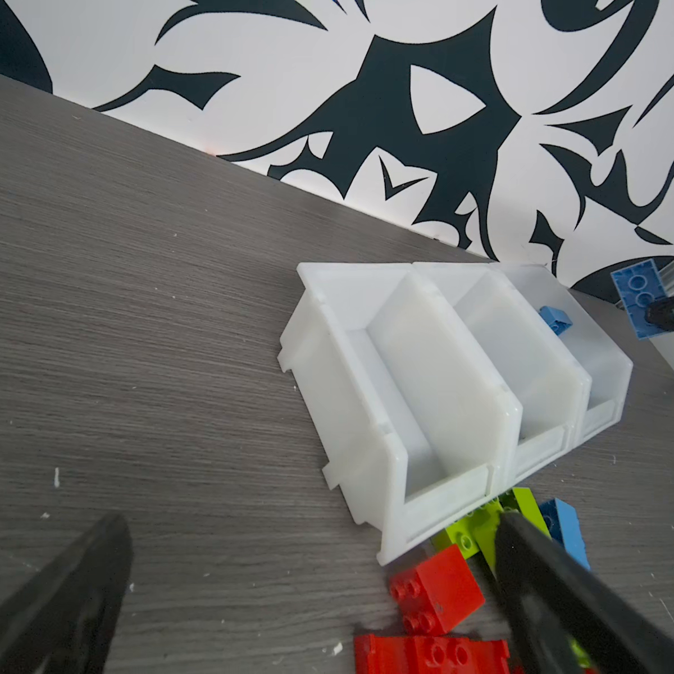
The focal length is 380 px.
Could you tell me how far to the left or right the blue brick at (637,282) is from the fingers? right by 31.1 cm
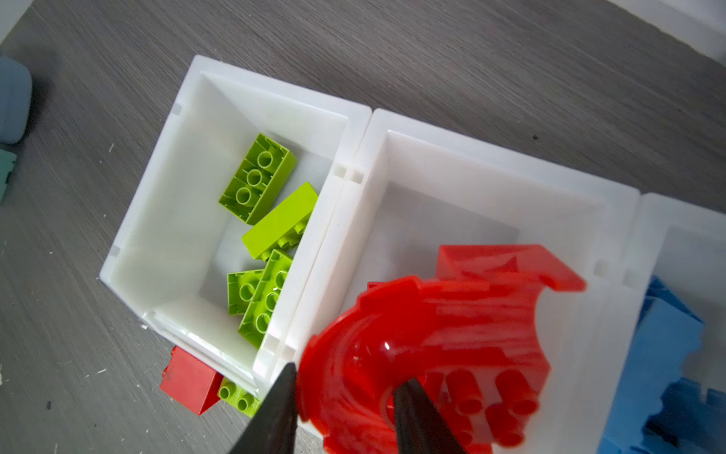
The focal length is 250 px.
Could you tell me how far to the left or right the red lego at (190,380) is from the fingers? left by 11.2 cm
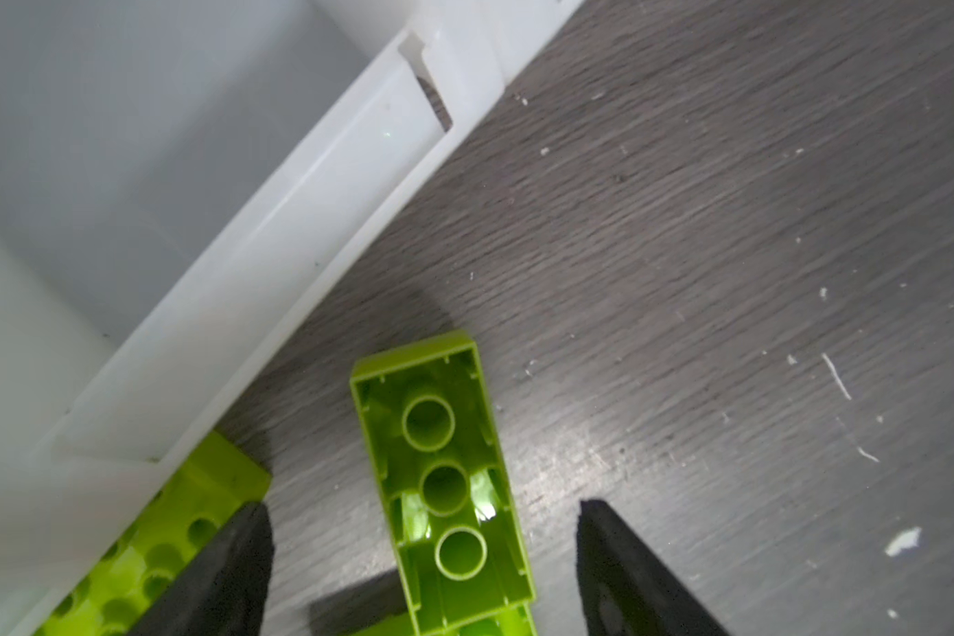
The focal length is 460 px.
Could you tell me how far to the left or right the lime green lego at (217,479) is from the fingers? left by 4.9 cm
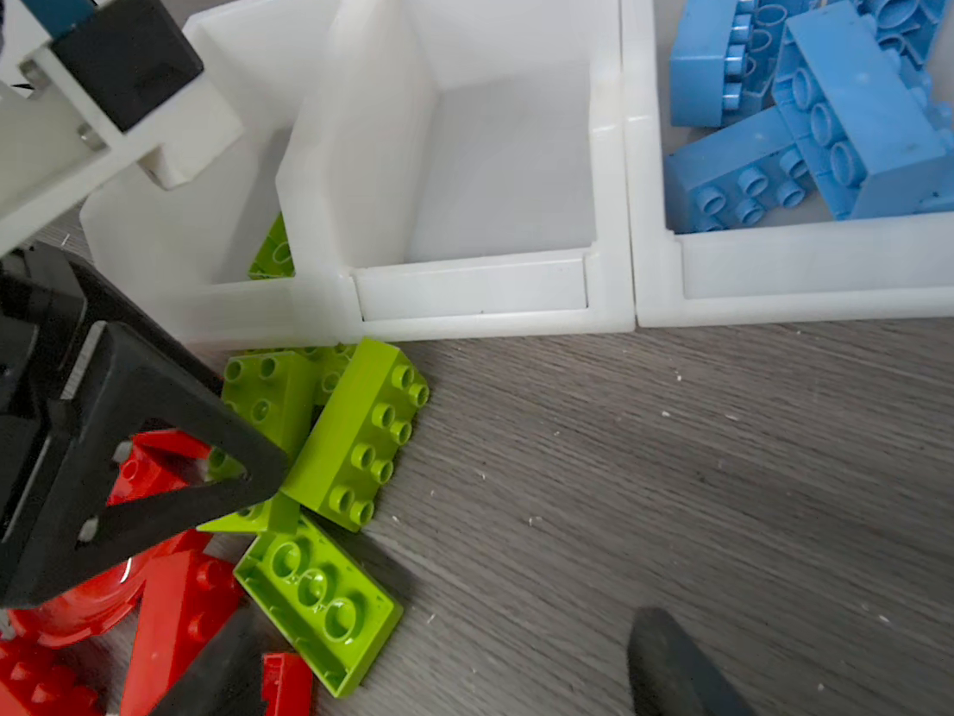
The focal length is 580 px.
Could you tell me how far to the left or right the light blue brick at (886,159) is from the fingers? right by 12.3 cm
